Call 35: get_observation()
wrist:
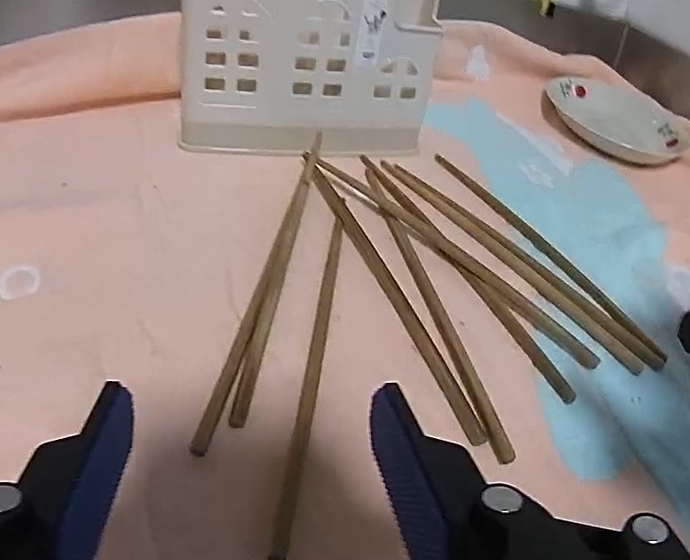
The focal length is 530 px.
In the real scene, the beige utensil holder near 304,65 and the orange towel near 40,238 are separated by 21 cm, point to point.
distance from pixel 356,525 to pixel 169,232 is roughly 20 cm
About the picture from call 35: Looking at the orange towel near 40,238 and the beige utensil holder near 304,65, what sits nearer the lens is the orange towel.
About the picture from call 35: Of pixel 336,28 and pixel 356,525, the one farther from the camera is pixel 336,28.
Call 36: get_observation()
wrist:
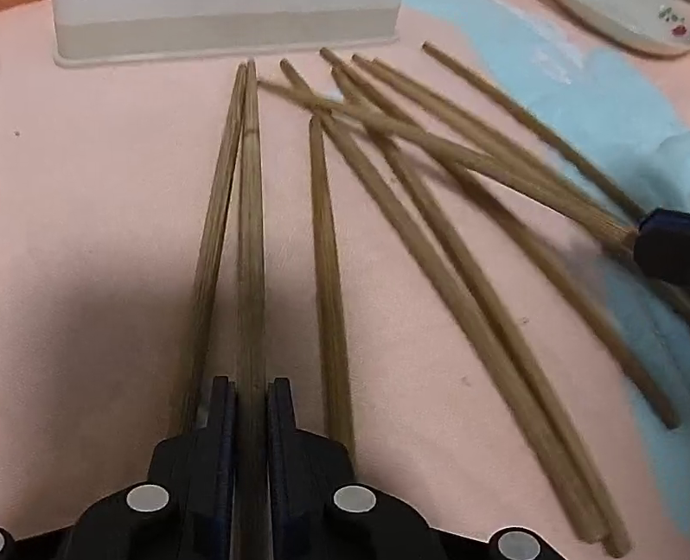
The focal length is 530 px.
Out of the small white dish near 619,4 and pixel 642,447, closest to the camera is pixel 642,447.
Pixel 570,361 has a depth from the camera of 18 cm.
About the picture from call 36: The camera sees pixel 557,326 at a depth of 18 cm.
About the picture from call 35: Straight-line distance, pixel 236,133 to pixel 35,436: 26 cm.
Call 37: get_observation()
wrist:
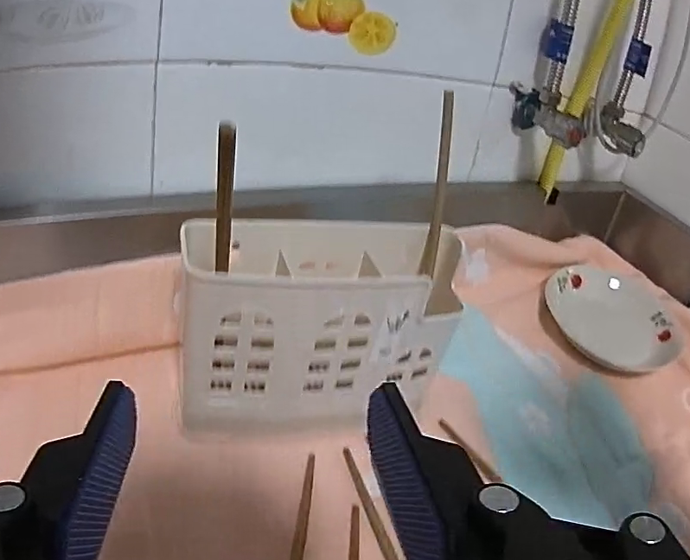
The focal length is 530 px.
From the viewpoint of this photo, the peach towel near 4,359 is 34 cm away.
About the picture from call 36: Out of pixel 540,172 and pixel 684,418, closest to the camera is pixel 684,418.
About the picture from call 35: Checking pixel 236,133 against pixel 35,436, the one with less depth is pixel 35,436.
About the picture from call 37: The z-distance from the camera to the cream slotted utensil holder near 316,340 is 33 cm.
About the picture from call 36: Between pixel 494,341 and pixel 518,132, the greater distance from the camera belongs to pixel 518,132.
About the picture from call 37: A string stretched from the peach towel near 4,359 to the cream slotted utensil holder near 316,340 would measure 24 cm.
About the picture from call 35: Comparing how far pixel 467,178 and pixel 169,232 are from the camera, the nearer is pixel 169,232.
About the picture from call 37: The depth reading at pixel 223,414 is 35 cm.
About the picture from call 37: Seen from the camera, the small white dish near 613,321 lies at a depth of 59 cm.
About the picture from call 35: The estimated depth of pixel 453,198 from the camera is 39 cm.
